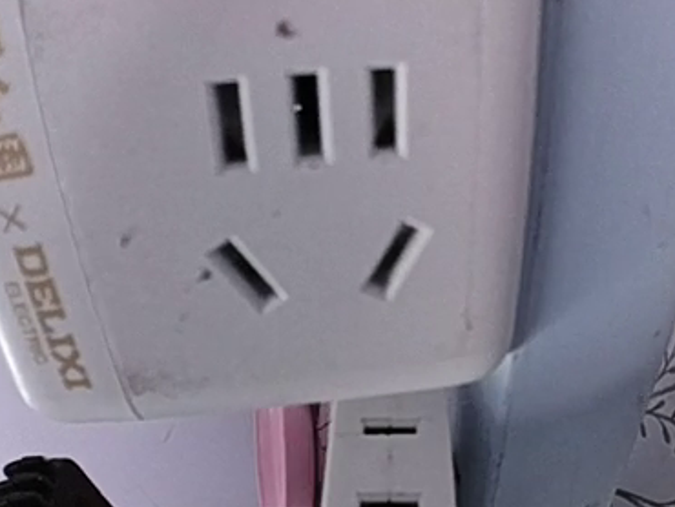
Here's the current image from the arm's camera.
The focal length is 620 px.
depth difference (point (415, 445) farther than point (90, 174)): 3 centimeters
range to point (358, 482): 8 centimeters
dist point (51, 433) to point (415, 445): 74 centimeters
